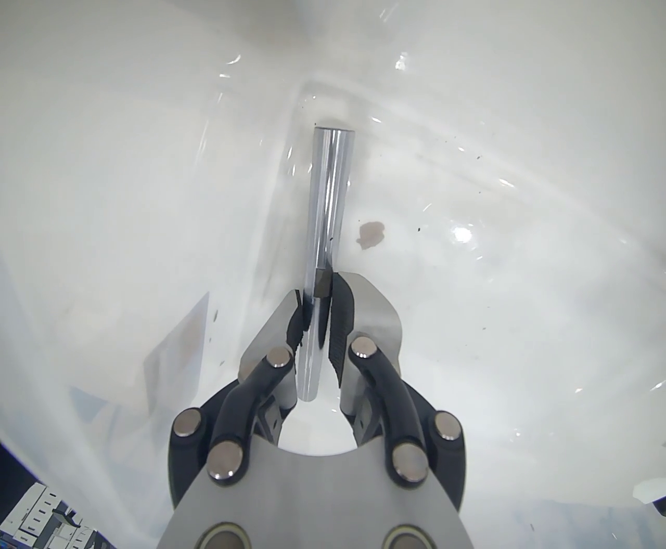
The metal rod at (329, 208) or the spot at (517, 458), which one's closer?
metal rod at (329, 208)

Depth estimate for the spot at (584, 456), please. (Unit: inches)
8.3

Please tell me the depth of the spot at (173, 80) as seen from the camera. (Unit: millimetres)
94

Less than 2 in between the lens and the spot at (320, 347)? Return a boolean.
False

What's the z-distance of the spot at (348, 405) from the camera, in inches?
3.4

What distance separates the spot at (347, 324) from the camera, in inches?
3.7

